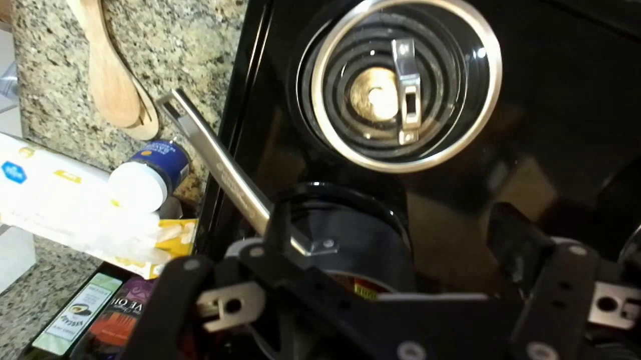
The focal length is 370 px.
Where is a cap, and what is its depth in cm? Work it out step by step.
Position in the image: (136, 185)
Edge pixels: (114, 170), (160, 205)
Span in pixels = √((160 - 114)² + (205 - 170)²) = 58 px
Actual span ≈ 6.5 cm
Depth = focal length · actual span / span in pixels = 370 · 6.5 / 58 = 41.5 cm
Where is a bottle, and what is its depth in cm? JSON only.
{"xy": [50, 346], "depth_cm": 47.8}
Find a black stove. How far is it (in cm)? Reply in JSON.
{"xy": [557, 139], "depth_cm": 37.4}
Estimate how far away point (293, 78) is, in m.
0.37
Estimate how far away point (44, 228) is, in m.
0.52
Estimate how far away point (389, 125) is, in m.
0.37
